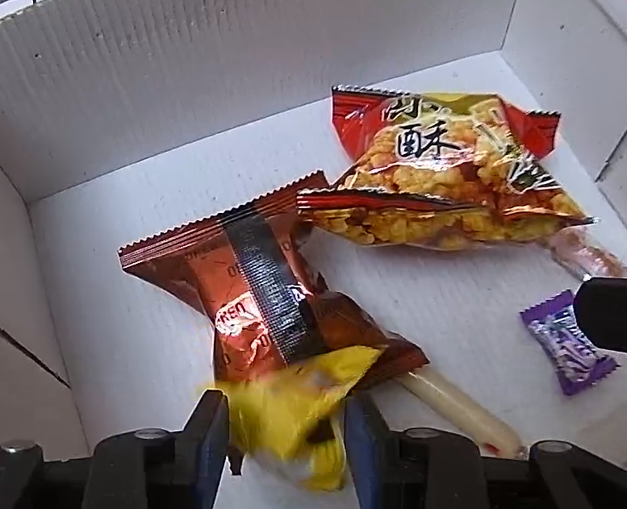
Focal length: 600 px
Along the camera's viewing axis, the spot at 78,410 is 23.0 centimetres out.
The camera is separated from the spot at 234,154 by 28.9 centimetres.
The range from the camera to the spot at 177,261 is 21.7 centimetres.
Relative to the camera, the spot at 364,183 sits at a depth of 21.0 centimetres.
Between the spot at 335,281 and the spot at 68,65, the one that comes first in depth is the spot at 68,65.
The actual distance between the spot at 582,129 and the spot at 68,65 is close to 24.2 centimetres.
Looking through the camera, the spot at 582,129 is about 28.1 centimetres away.
